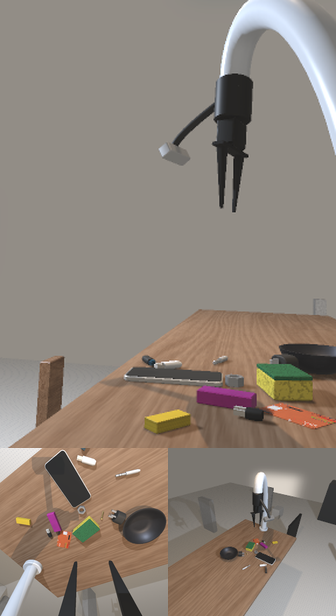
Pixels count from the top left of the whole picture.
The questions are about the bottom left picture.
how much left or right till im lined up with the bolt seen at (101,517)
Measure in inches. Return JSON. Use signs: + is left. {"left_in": -2.4}
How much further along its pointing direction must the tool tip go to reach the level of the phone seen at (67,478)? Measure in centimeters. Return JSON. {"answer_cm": 27.8}
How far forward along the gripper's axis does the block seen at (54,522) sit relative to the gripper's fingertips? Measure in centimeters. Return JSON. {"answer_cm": 26.8}
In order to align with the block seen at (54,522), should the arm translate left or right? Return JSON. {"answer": "left"}
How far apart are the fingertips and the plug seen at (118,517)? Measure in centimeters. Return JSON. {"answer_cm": 27.3}
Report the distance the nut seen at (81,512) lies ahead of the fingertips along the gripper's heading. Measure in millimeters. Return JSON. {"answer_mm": 274}
